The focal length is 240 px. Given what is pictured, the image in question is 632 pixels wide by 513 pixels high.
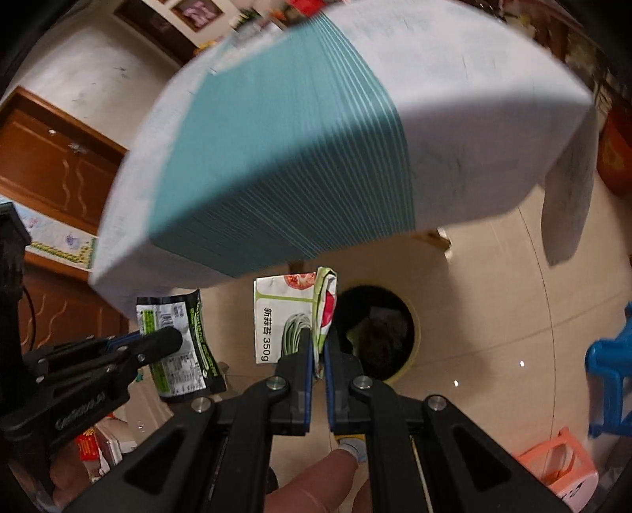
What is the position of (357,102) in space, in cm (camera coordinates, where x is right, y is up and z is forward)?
(2.5, 10.2, 11.8)

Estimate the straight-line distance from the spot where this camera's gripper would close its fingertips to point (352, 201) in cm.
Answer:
9.8

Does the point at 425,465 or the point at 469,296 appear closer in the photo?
the point at 425,465

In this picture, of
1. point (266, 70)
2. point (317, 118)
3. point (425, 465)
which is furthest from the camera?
point (266, 70)

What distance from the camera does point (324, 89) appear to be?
0.134m

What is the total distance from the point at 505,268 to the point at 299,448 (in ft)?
3.055

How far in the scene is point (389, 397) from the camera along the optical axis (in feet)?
0.222

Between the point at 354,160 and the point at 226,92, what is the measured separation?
0.648 feet

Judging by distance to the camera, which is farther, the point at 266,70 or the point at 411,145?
the point at 266,70

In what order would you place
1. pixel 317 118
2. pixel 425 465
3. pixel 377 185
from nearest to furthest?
pixel 425 465
pixel 317 118
pixel 377 185

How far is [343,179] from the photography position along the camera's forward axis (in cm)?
14.6

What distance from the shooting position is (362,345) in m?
0.650

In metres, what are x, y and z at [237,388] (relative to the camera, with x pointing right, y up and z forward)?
(-0.328, -0.480, 0.871)

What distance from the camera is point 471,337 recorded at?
0.582m

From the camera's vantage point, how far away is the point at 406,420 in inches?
2.41

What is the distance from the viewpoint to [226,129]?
0.171 metres

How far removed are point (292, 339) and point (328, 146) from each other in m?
0.113

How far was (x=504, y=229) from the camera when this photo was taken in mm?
602

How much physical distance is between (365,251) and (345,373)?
0.726m

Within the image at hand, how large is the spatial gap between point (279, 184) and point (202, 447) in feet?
0.472

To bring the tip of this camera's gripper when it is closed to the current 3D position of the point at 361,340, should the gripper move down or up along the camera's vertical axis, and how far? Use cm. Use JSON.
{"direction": "down", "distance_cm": 15.9}

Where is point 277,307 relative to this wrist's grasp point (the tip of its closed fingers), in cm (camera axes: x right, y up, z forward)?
(-2.5, 1.5, 1.3)

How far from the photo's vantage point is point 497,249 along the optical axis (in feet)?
1.973

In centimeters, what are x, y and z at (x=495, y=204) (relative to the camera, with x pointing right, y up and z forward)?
(16.6, 6.2, 17.3)

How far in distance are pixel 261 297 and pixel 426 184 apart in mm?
136

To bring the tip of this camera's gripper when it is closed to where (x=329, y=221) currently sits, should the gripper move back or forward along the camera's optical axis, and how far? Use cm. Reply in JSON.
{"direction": "forward", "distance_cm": 6.2}

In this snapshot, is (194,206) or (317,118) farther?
(194,206)
